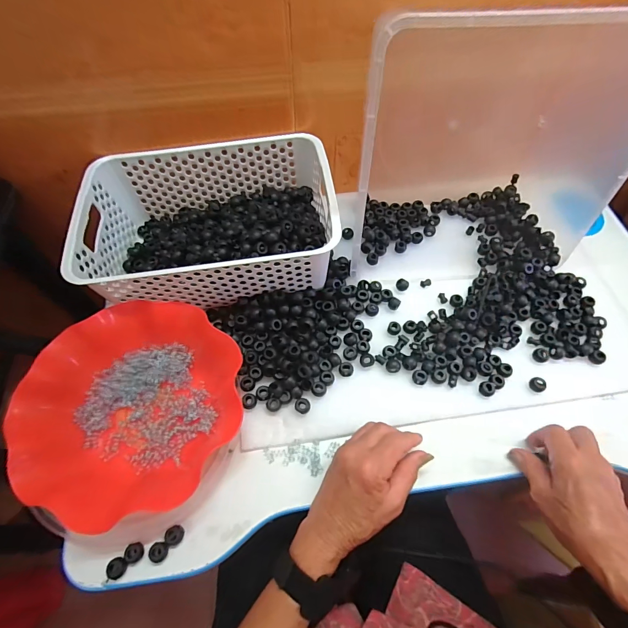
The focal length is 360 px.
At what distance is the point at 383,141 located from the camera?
1.601ft

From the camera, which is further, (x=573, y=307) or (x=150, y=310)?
(x=573, y=307)

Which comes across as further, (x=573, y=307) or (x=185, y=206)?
(x=185, y=206)

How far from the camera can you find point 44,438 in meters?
0.383

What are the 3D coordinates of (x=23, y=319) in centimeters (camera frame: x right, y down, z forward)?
(-42.0, 0.8, 52.4)

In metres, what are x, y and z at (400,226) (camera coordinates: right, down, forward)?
(0.129, -0.132, 0.543)

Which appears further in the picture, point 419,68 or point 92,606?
point 92,606

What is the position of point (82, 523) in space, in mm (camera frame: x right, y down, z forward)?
(-200, 180, 312)

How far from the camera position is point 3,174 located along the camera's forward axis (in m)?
0.462

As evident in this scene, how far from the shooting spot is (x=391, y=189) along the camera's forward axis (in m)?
0.555

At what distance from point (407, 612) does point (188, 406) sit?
0.346 metres

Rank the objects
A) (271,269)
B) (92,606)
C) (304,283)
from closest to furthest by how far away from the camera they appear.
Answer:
(271,269)
(304,283)
(92,606)

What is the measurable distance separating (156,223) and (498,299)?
50.4 centimetres

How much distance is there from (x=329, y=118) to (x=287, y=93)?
0.268 feet

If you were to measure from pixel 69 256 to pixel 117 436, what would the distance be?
0.684 ft

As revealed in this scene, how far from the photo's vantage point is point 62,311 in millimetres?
612

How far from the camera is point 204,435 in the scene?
0.396 m

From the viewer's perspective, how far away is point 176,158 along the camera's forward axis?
1.612ft

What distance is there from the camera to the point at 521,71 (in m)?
0.445

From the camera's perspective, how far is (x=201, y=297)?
45.8 centimetres

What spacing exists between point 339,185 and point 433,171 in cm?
14.5

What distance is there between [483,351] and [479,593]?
312mm

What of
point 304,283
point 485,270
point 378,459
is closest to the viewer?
point 378,459
